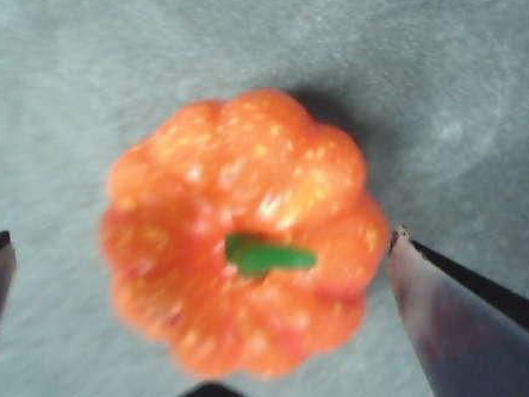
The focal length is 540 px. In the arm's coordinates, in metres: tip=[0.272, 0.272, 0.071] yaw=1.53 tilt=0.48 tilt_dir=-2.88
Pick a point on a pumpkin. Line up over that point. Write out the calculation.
Pumpkin: pixel (244, 231)
Where the gripper would land: (208, 242)
Error right in the picture ≈ 0.010 m
Error up in the picture ≈ 0.003 m
Picture right, in the arm's axes = (cos(yaw), sin(yaw)) = (cos(1.53), sin(1.53)) = (0.041, 0.999)
Picture up, in the arm's axes = (-sin(yaw), cos(yaw)) = (-0.999, 0.041)
Move = error right × picture right + error up × picture up = 0.010 × (0.041, 0.999) + 0.003 × (-0.999, 0.041) = (-0.003, 0.010) m
Goal = tip + move = (0.272, 0.272) + (-0.003, 0.010) = (0.269, 0.282) m
Length of the move = √((-0.003)² + 0.010²) = 0.010 m
Lined up to begin with (within 0.02 m)? 0.010 < 0.02, so yes
